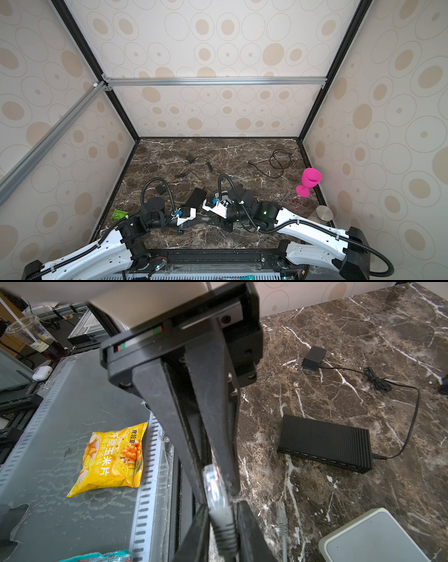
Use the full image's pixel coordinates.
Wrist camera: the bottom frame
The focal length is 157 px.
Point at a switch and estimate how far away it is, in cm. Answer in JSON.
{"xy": [325, 443], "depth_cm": 26.9}
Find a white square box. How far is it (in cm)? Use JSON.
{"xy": [373, 536], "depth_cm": 20.5}
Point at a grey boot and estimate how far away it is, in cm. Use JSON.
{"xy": [224, 524], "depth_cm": 8.2}
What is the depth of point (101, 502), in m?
0.300
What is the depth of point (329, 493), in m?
0.255
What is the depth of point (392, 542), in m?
0.200
